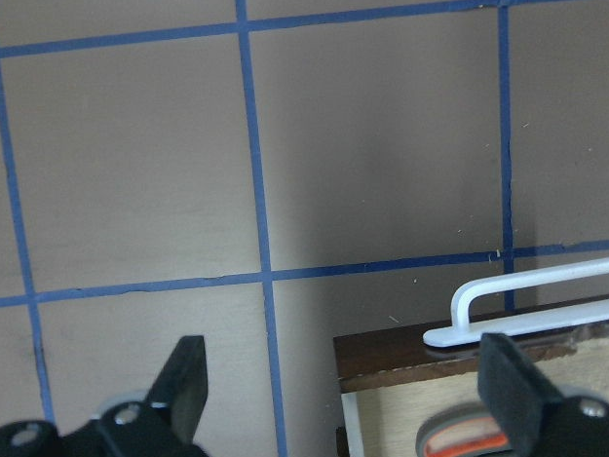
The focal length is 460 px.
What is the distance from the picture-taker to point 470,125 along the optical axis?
1.417 ft

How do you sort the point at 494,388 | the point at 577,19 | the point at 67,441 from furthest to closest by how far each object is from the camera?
the point at 577,19 > the point at 494,388 > the point at 67,441

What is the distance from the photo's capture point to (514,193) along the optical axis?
0.439 m

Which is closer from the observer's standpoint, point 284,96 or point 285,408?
point 284,96

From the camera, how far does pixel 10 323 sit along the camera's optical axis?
0.465m

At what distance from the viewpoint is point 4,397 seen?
47.6 centimetres

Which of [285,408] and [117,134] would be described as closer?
[117,134]

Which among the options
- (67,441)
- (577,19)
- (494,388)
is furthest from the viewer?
(577,19)

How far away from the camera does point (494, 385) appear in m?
0.130

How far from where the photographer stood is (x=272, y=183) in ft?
1.452

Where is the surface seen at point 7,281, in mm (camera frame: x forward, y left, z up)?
(460, 299, -53)

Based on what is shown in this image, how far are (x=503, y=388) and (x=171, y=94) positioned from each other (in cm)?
39.7

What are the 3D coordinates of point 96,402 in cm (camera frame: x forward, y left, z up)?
(47.5, 21.6, -18.1)

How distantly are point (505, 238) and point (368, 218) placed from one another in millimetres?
136

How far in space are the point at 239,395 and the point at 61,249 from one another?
230 mm

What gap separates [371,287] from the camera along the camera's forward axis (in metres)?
0.454

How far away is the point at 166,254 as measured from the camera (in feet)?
1.488

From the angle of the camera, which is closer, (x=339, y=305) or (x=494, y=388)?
(x=494, y=388)

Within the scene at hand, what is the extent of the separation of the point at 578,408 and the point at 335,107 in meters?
0.370

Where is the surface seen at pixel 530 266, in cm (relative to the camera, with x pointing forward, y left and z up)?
(44.8, -22.4, -3.8)

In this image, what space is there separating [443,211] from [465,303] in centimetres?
16.8

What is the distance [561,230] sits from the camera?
0.443 m

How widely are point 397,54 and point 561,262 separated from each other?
26.0cm
